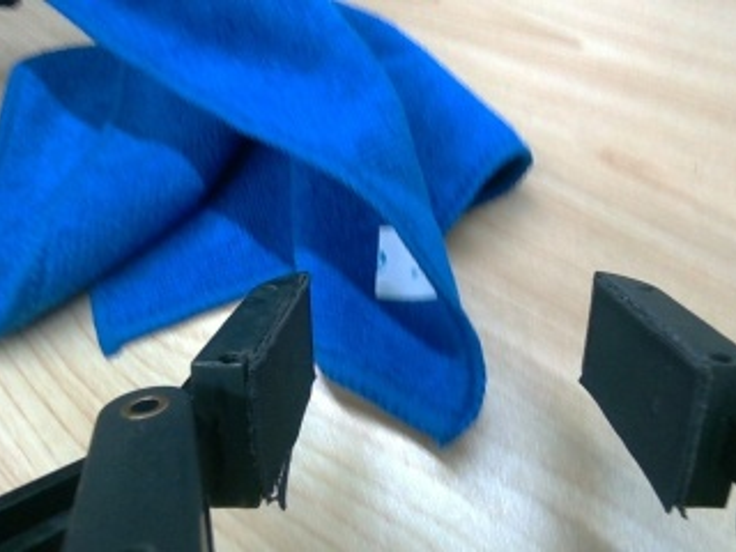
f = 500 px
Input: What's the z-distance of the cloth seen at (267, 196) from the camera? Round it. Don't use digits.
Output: Seventeen centimetres
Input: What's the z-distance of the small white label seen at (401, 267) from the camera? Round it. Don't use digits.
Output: Fourteen centimetres
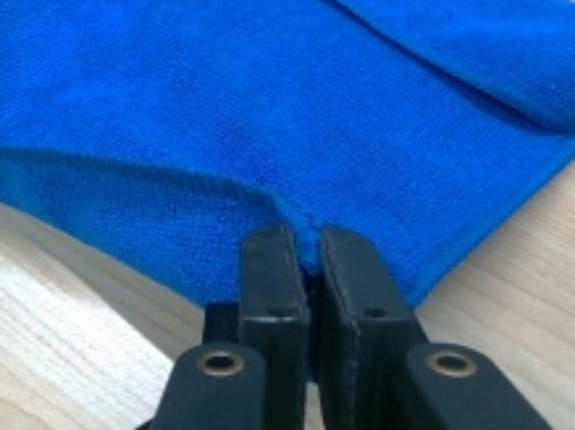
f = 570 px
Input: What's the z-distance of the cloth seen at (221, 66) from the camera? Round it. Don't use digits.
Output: Twenty-one centimetres
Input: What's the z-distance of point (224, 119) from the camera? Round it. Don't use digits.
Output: Twenty centimetres
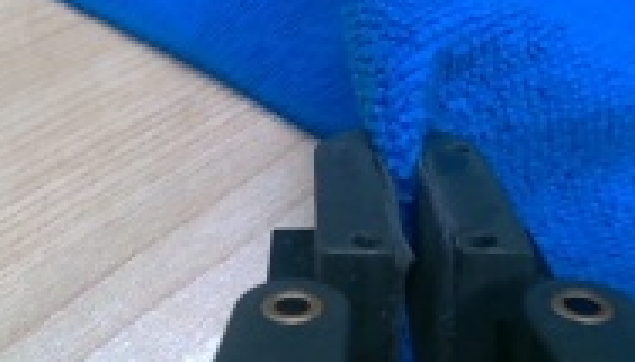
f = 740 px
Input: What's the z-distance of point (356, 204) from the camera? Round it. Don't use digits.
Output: Nine centimetres
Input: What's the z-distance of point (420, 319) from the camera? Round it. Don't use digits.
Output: Nine centimetres
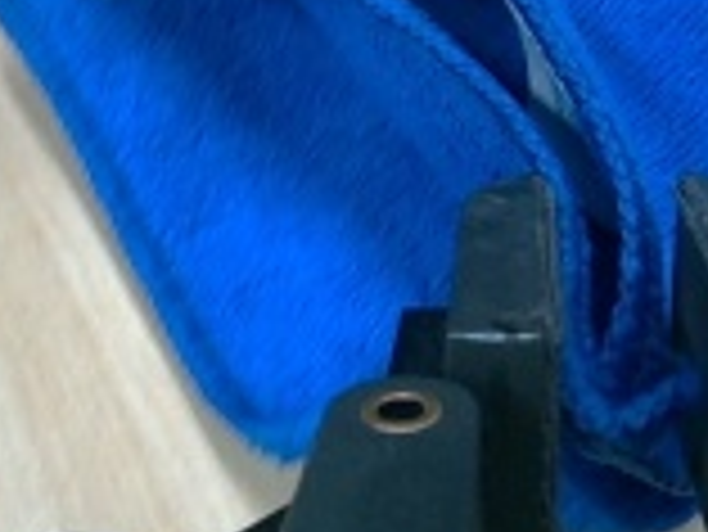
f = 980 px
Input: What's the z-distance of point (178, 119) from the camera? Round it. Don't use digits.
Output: Seventeen centimetres
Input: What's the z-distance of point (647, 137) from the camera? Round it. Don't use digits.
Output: Fourteen centimetres
